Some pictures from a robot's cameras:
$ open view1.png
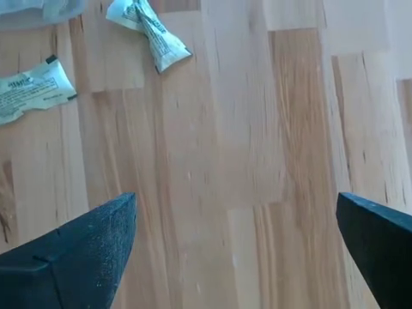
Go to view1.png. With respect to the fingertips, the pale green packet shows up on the left side of the frame.
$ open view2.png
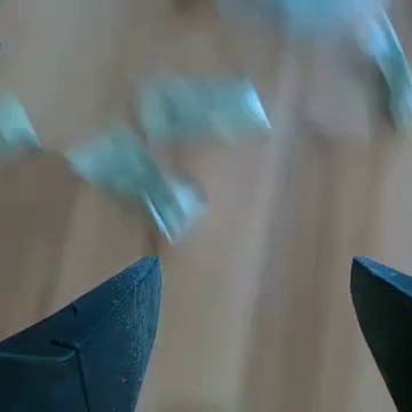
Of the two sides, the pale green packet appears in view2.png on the left.
